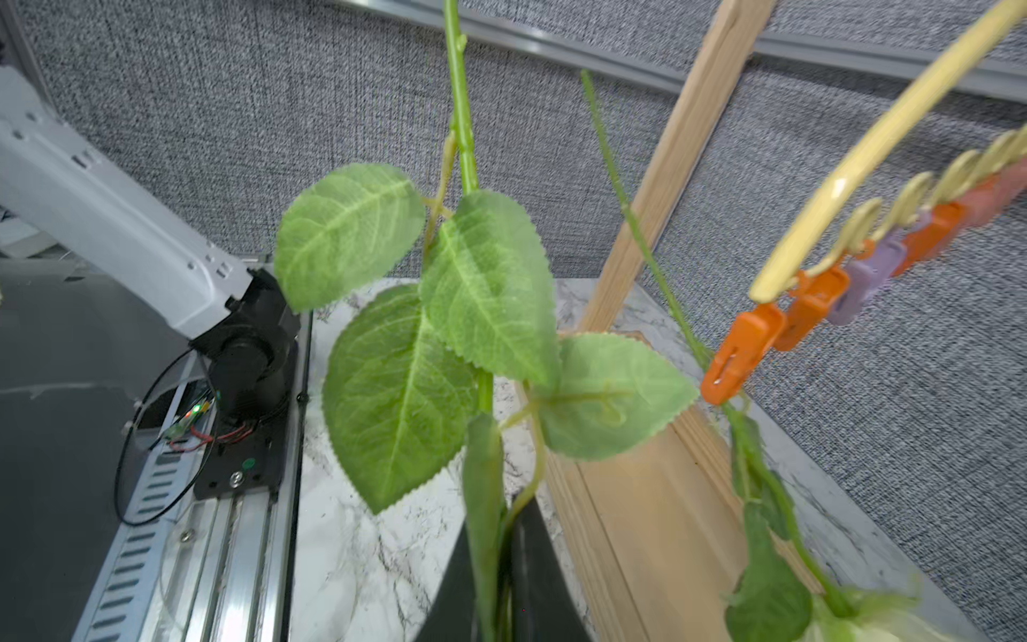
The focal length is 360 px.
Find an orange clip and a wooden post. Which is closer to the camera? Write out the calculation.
Orange clip: at (757, 326), depth: about 17.7 cm
Wooden post: at (626, 264), depth: about 48.1 cm
Depths: 17.7 < 48.1
Answer: orange clip
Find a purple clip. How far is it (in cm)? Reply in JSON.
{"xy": [872, 270], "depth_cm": 21.1}
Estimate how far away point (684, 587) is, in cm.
37.4
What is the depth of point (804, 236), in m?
0.15
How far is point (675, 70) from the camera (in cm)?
68.2
